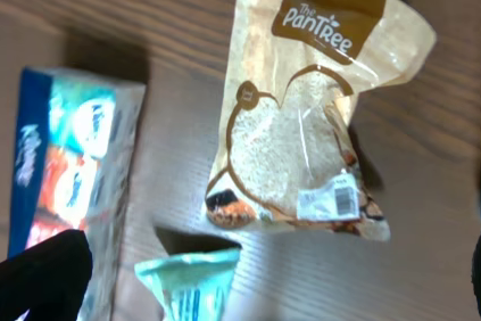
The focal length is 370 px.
**Question:** With 12 o'clock as straight ahead, which is closer to the direction of the cream snack bag located at column 331, row 40 for a viewer in front of the camera looking back at it: 9 o'clock or 3 o'clock?
**Answer:** 9 o'clock.

**Question:** One statement says the cream snack bag located at column 331, row 40 is right of the image centre; another says it is left. Which should be rejected, the first or the second?
**Answer:** The second.

